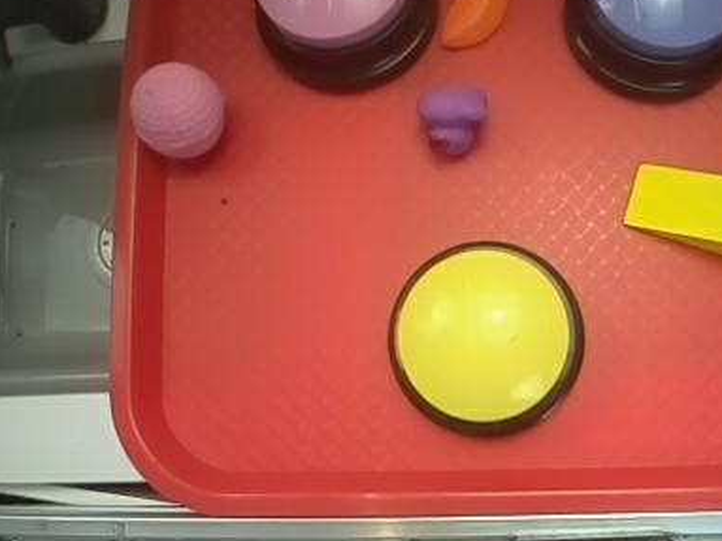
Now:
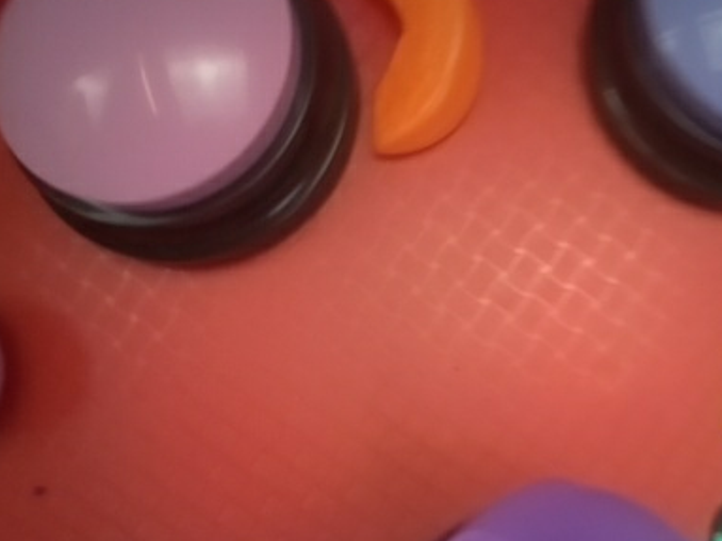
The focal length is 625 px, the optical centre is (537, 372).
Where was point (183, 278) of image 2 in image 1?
[327, 100]
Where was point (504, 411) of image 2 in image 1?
[490, 194]
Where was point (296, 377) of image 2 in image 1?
[379, 160]
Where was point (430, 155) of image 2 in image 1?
[470, 51]
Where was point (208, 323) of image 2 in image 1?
[336, 125]
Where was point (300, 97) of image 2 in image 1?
[406, 5]
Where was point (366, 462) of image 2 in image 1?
[409, 211]
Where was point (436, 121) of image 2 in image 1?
[475, 30]
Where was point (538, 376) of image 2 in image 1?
[513, 176]
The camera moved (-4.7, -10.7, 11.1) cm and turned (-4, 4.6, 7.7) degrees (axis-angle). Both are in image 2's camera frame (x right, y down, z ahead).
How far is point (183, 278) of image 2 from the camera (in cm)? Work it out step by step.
Same point in image 1: (327, 100)
Lens distortion: too large to triangulate
Estimated depth ≈ 15.6 cm
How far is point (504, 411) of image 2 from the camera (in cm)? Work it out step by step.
Same point in image 1: (490, 194)
Lens distortion: small
Without the rotation = (490, 194) rotated by (4, -4.6, -7.7) degrees = (410, 155)
Shift in y = 155 - 411 = -256 px
Pixels from centre = 155 - 372 = -217 px
Depth = (focal length · move down - pixels from centre · move ahead) / shift = (625 · (-10.7) - (-217) · 11.1) / (-256) = (-6687.5 - (-2408.7)) / (-256) = -4278.8 / (-256) = 16.7 cm
